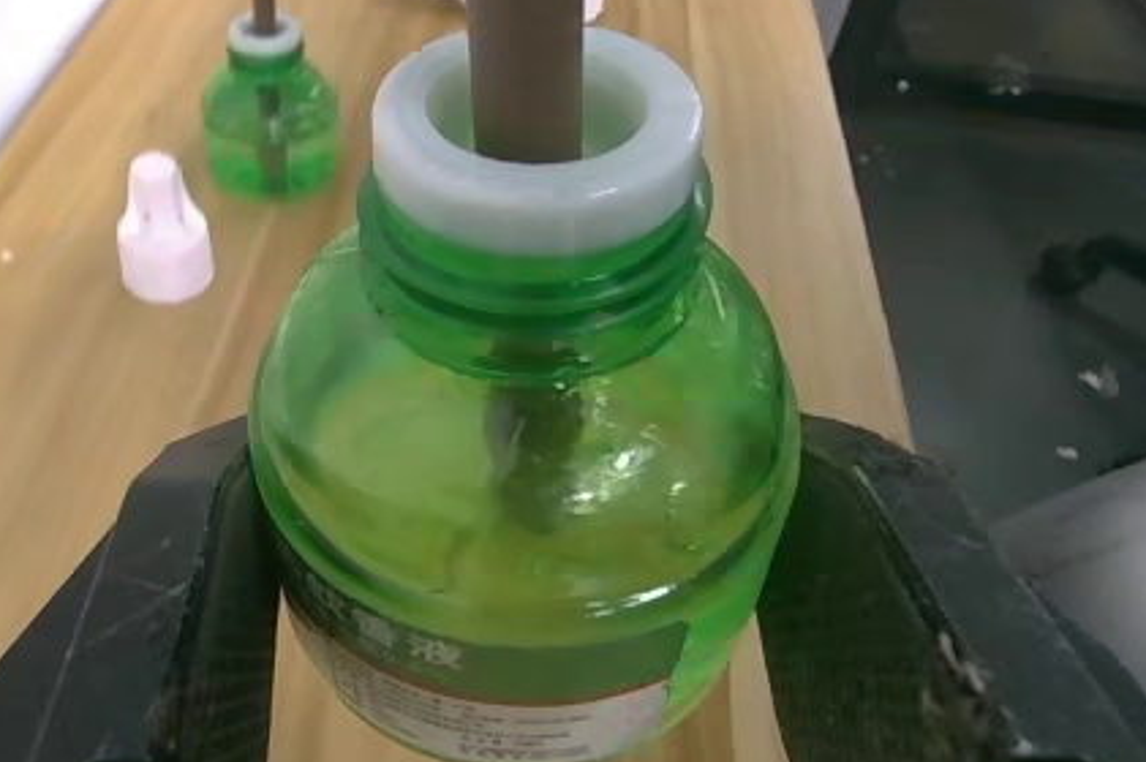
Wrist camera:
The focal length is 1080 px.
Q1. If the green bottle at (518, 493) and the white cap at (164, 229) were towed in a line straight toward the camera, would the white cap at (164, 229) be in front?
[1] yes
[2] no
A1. 2

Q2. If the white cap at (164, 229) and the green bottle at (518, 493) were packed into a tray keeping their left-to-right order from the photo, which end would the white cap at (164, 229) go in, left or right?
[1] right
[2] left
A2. 2

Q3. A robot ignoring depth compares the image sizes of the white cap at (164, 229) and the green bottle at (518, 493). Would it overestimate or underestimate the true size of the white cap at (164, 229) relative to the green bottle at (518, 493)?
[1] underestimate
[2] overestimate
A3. 1

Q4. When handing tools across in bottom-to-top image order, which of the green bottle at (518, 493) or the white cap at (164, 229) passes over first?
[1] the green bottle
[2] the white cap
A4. 1

